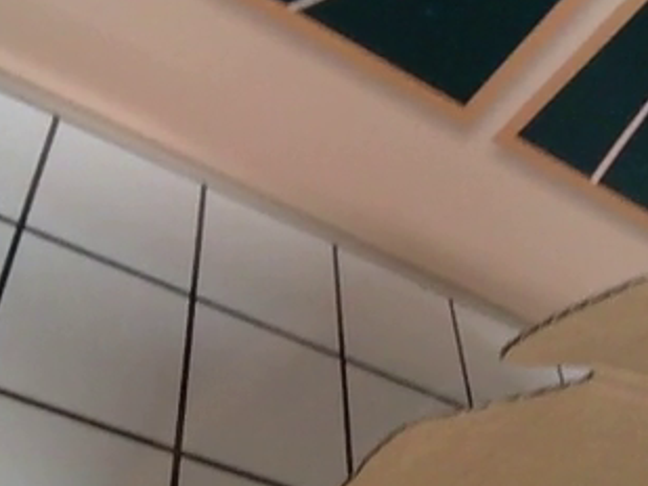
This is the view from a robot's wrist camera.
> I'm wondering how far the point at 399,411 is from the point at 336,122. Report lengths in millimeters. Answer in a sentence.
The 3D distance between the point at 336,122 and the point at 399,411 comes to 190 mm.
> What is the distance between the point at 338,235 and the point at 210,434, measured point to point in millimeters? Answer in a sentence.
In the real scene, the point at 338,235 and the point at 210,434 are separated by 214 mm, point to point.
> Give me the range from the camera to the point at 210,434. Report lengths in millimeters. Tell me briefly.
The point at 210,434 sits 399 mm from the camera.
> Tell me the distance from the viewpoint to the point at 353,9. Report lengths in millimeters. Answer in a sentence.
The distance between the lens and the point at 353,9 is 498 mm.
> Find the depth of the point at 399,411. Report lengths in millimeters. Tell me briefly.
The point at 399,411 sits 491 mm from the camera.
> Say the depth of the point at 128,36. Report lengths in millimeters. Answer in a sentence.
The camera sees the point at 128,36 at a depth of 497 mm.
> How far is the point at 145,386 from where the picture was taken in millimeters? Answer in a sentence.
From where the picture was taken, the point at 145,386 is about 394 mm away.
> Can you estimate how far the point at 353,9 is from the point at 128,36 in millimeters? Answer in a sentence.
Measured in 3D, the distance from the point at 128,36 to the point at 353,9 is 135 mm.
